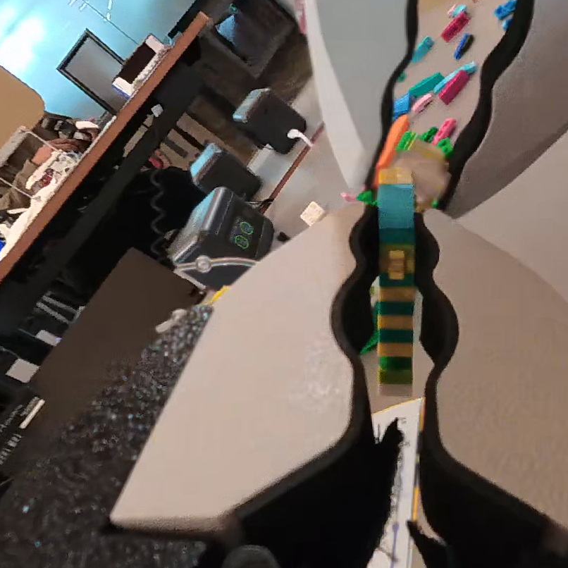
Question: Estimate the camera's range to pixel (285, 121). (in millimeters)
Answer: 615 millimeters.

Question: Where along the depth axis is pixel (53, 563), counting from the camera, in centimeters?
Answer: 7 centimeters.

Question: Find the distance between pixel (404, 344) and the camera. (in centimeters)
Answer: 13 centimeters.

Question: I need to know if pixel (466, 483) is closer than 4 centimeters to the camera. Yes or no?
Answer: No.

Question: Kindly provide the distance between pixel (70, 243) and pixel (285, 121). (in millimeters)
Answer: 1276 millimeters.

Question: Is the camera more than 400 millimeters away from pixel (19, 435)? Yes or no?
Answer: Yes.

